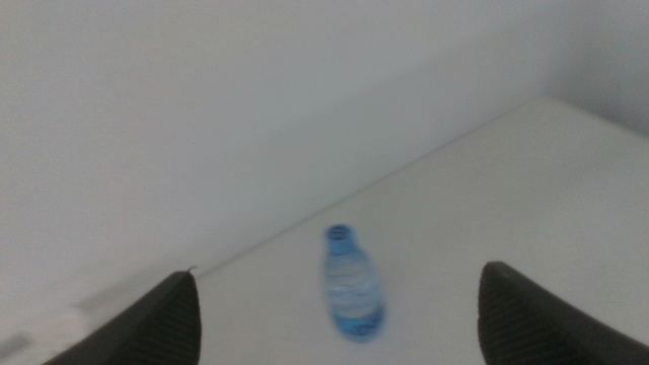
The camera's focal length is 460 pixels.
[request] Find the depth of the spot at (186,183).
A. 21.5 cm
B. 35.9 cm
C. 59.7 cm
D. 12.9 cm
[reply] C
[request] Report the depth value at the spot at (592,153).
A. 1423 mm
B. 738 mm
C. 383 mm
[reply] B
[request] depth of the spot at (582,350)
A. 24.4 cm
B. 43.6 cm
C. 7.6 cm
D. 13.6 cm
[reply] C
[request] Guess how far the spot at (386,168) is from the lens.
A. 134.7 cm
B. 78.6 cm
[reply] B
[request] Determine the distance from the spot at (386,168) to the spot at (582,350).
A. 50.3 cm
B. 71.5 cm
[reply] B
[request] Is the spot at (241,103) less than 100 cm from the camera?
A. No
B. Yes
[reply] B
